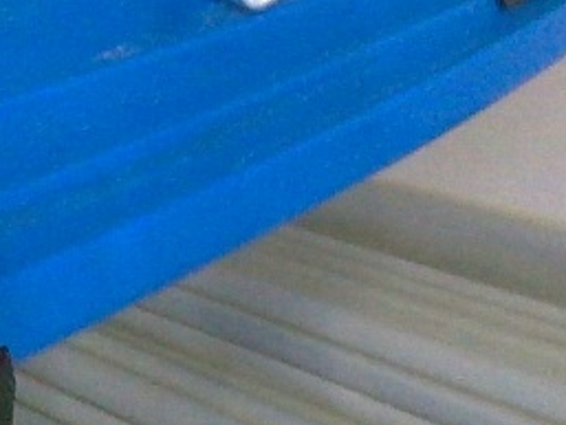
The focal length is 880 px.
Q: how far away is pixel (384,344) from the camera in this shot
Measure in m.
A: 0.788 m.
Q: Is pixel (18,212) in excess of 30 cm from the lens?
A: No.
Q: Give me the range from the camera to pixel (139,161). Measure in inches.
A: 8.7 in.
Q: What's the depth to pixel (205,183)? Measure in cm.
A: 21.7 cm.
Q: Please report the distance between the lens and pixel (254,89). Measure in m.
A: 0.252 m.
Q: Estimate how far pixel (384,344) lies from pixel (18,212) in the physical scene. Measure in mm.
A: 617 mm.
